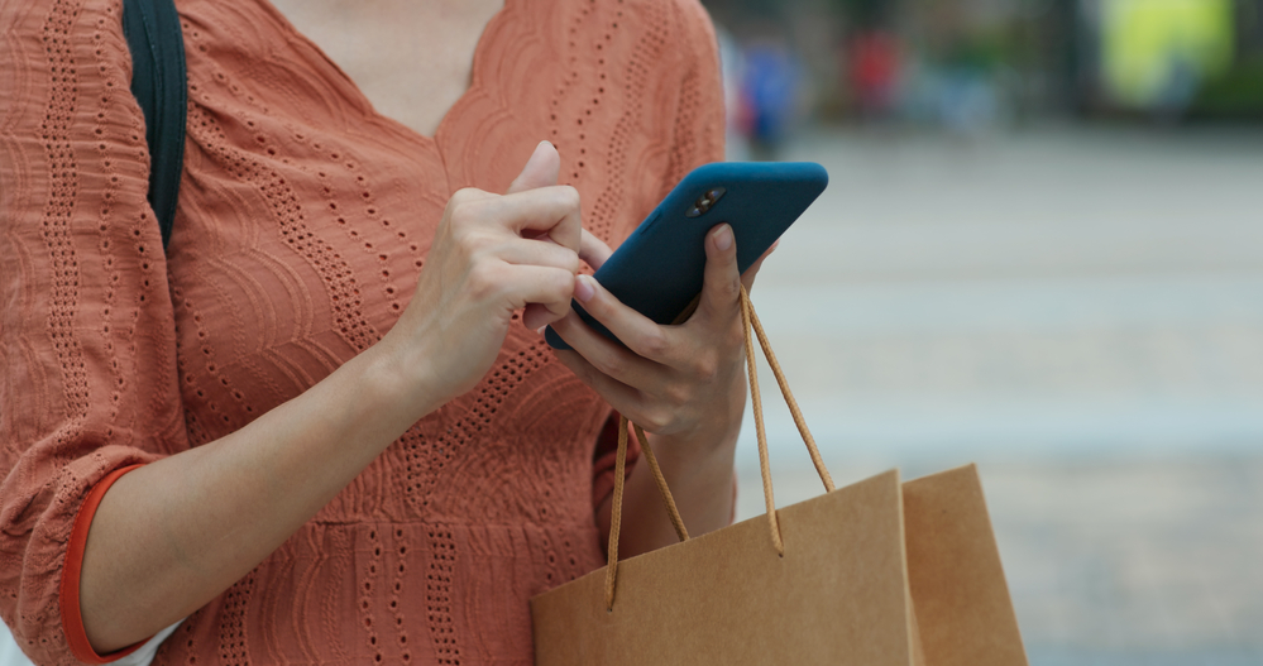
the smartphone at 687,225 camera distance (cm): 80.9
